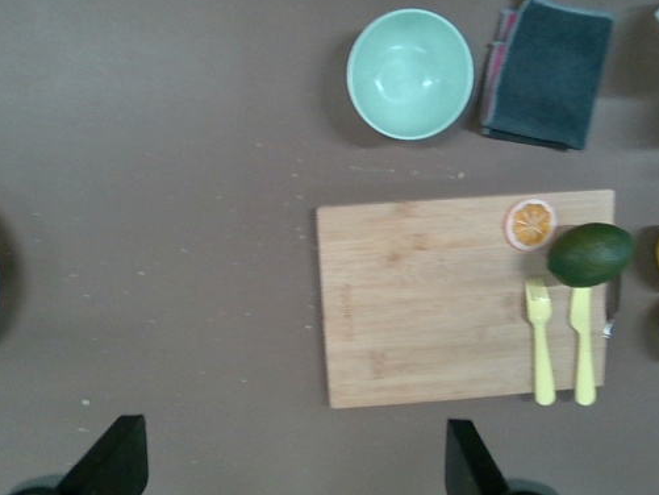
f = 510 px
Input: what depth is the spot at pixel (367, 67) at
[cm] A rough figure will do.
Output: 51cm
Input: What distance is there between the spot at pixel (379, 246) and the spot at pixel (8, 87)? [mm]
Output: 420mm
